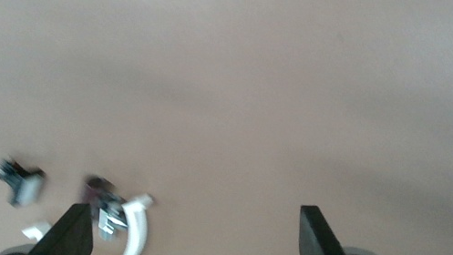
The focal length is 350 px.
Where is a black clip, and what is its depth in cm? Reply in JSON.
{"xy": [22, 179], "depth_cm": 48.3}
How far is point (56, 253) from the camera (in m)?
0.118
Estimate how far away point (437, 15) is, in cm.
35.2
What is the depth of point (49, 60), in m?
0.470
